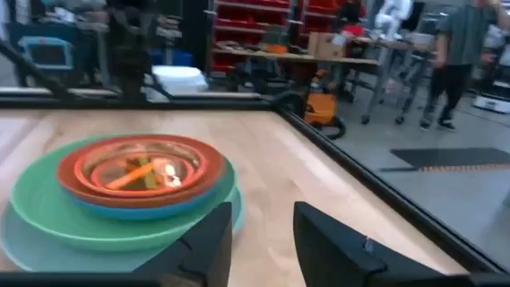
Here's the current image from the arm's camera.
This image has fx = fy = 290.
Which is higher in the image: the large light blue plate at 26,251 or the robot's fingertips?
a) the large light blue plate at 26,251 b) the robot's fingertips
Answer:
b) the robot's fingertips
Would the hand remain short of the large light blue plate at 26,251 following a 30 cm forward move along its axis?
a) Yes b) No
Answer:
b) No
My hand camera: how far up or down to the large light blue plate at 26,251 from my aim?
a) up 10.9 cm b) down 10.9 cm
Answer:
b) down 10.9 cm
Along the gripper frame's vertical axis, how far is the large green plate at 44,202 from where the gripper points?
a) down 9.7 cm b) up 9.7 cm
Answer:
a) down 9.7 cm
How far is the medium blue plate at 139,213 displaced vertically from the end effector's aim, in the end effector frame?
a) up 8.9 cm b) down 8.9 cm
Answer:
b) down 8.9 cm
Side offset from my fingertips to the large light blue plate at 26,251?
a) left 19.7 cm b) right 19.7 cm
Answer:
a) left 19.7 cm
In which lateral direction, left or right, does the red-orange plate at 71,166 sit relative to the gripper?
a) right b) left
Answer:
b) left
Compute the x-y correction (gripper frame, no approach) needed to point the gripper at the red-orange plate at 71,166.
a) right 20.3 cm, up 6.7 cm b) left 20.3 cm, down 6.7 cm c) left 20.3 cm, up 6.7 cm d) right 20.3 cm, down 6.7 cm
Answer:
b) left 20.3 cm, down 6.7 cm
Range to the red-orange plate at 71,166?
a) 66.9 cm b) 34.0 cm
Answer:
b) 34.0 cm
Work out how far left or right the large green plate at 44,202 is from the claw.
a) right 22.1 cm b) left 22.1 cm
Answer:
b) left 22.1 cm
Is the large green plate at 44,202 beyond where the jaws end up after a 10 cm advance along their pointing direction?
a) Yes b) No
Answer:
a) Yes
